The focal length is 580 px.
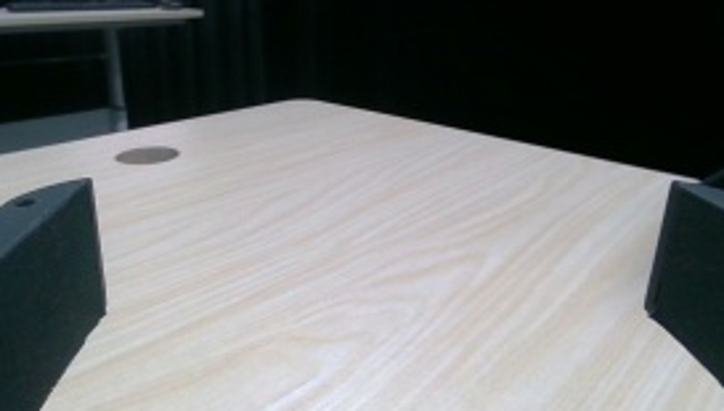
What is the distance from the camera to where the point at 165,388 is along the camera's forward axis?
0.669ft

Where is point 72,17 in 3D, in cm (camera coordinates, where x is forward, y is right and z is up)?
(147.5, -78.5, 51.0)

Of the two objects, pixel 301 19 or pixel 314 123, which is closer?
pixel 314 123

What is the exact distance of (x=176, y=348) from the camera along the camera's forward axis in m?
0.23

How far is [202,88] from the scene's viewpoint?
8.496 feet

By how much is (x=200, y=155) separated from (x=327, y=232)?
17.7cm

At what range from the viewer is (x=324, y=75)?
170.6cm

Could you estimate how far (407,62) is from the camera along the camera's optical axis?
5.409 feet

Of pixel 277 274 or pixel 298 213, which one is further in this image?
pixel 298 213

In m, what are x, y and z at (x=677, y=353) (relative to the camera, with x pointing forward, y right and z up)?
(0.238, 0.123, -0.058)

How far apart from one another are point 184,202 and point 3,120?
6.405ft

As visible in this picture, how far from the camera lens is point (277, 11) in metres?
1.66

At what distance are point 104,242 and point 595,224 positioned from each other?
28.3 cm

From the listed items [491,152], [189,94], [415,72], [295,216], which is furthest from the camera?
[189,94]

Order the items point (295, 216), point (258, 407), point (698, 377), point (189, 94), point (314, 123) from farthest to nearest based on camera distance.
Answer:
point (189, 94)
point (314, 123)
point (295, 216)
point (698, 377)
point (258, 407)

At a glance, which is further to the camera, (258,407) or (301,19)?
(301,19)

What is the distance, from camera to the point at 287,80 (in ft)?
5.73

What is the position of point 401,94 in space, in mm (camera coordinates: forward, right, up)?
(1701, 115, 332)

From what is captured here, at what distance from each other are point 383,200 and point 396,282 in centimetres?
10.6

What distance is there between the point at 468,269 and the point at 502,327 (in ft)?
0.16

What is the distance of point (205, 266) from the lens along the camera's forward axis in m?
0.29

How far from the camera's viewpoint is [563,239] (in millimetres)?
332

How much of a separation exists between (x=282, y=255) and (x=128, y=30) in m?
2.29
